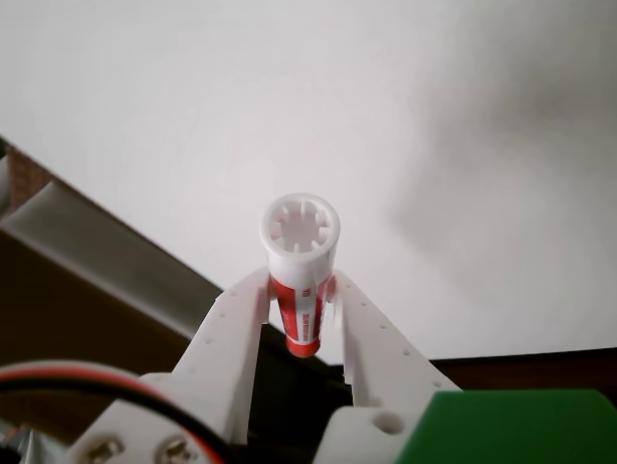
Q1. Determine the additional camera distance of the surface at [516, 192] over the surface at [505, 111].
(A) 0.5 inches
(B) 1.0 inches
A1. (B) 1.0 inches

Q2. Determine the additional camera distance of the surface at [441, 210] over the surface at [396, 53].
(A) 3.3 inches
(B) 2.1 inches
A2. (B) 2.1 inches

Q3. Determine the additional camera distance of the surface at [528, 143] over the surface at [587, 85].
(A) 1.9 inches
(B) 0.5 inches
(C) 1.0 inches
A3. (C) 1.0 inches

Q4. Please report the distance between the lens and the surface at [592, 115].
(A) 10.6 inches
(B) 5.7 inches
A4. (B) 5.7 inches

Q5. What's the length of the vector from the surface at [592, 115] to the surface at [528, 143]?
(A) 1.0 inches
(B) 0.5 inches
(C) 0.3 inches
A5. (A) 1.0 inches

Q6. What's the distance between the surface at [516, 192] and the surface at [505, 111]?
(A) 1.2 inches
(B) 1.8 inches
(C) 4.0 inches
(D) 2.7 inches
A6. (B) 1.8 inches

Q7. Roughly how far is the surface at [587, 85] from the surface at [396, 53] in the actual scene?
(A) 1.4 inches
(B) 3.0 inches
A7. (B) 3.0 inches

